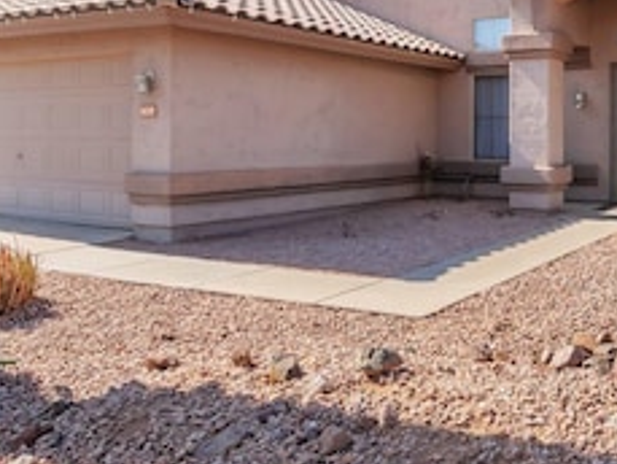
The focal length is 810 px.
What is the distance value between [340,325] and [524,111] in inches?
340

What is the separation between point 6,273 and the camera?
847 cm

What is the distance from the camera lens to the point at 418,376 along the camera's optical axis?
18.4 feet

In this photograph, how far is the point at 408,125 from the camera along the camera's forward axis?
17633 millimetres

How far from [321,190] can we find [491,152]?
466 centimetres

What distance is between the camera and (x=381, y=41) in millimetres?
15640

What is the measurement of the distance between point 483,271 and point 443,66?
908cm

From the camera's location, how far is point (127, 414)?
5.42 meters

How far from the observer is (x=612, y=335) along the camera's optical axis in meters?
6.29

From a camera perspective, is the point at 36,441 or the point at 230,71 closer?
the point at 36,441

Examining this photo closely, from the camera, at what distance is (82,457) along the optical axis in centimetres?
495

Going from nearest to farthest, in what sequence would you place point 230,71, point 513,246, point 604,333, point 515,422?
point 515,422
point 604,333
point 513,246
point 230,71

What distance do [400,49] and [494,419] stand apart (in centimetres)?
1246

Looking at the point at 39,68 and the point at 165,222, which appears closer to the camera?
the point at 165,222

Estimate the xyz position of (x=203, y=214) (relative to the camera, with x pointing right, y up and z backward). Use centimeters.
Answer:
(-153, 31, -1324)

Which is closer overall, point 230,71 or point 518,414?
point 518,414

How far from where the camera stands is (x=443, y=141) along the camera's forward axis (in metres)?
18.6

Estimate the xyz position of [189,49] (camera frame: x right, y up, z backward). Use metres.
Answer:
(-1.74, 2.84, -12.94)

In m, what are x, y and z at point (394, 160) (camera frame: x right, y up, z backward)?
(1.90, 1.55, -17.34)

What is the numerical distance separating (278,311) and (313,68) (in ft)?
26.3

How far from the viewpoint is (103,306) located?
8.75 m

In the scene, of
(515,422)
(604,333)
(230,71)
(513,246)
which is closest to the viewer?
(515,422)

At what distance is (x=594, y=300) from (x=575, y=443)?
386 centimetres
